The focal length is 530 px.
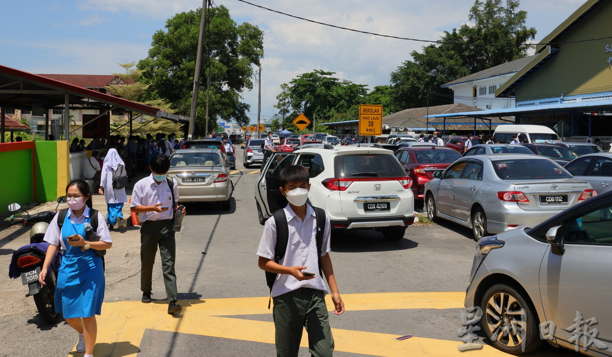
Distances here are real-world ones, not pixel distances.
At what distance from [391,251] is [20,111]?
7447cm

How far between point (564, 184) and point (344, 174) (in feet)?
12.2

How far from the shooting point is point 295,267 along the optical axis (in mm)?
3473

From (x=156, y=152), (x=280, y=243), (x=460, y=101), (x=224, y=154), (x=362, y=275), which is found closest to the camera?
(x=280, y=243)

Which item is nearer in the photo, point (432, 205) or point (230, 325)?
point (230, 325)

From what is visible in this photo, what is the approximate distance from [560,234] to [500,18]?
76118 mm

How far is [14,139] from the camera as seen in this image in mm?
32188

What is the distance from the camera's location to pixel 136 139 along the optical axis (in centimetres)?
2853

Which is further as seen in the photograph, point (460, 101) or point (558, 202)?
point (460, 101)

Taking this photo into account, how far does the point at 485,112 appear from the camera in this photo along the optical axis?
3628cm

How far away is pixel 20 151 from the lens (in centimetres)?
1400

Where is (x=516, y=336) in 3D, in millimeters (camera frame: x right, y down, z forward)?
(1874, 1406, 4746)

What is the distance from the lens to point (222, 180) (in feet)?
45.5

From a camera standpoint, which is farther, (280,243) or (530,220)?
(530,220)

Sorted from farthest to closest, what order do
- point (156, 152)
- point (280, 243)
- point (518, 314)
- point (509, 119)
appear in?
point (509, 119), point (156, 152), point (518, 314), point (280, 243)

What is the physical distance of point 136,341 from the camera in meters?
5.29

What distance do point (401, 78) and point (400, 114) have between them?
694 inches

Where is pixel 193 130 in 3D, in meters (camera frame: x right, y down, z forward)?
(-5.11, -2.18, 24.12)

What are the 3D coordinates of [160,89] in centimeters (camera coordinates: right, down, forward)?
(-1436, -874, 5241)

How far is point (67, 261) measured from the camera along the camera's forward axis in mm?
4562

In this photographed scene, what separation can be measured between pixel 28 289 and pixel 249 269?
3.06 metres

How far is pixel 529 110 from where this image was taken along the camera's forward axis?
30.6 m

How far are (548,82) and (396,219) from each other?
3255 centimetres
